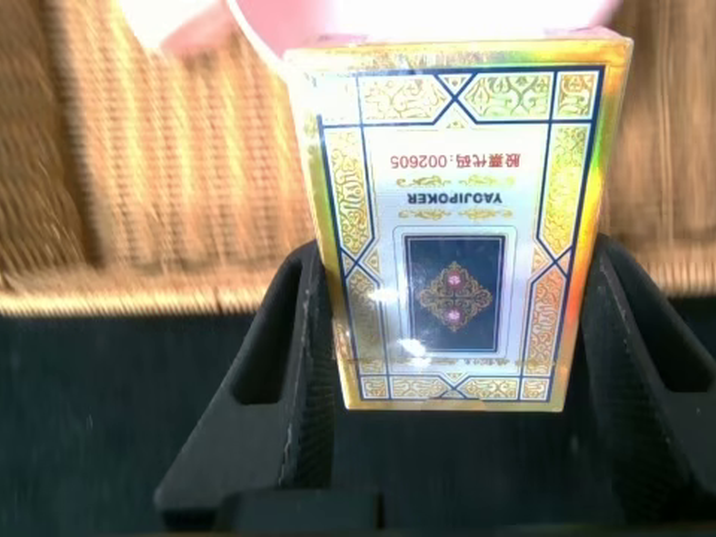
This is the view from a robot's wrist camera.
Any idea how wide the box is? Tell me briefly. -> It's about 0.058 m across.
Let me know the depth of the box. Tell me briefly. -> Its depth is about 0.089 m.
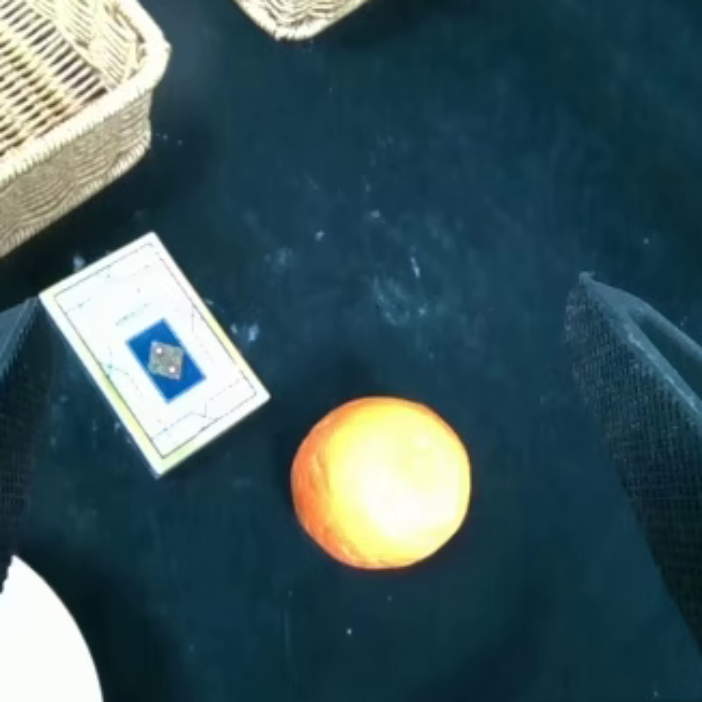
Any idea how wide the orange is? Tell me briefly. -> It's about 0.070 m across.
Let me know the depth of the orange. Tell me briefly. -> Its depth is about 0.262 m.
